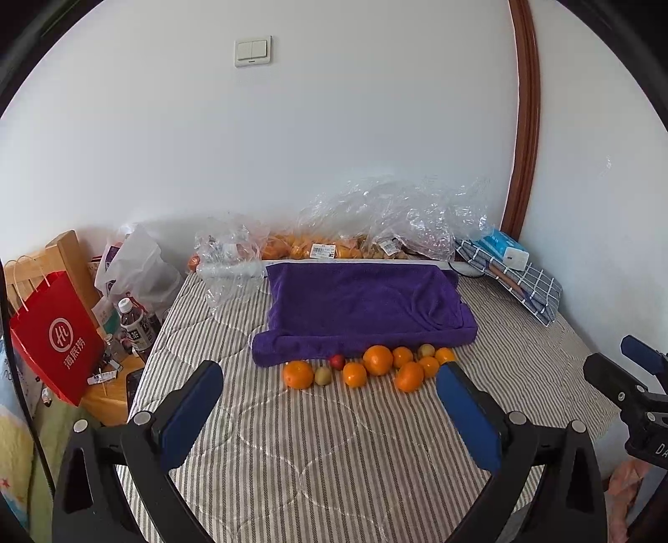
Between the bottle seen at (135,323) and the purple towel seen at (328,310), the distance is 0.392 m.
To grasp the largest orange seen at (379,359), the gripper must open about 0.041 m.
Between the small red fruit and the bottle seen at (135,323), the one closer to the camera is the small red fruit.
